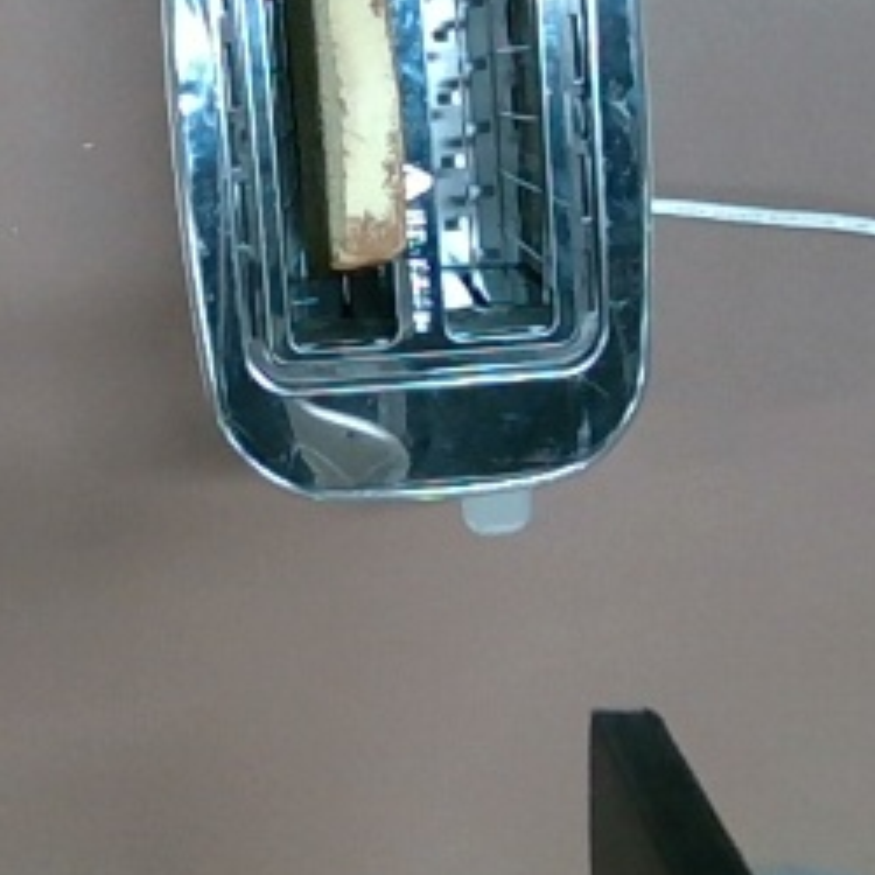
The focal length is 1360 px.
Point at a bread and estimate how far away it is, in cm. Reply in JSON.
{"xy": [351, 99], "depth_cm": 40.4}
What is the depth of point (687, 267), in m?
0.621
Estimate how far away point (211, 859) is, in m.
0.669
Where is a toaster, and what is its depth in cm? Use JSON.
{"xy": [407, 421], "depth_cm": 45.2}
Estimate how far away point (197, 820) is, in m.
0.666
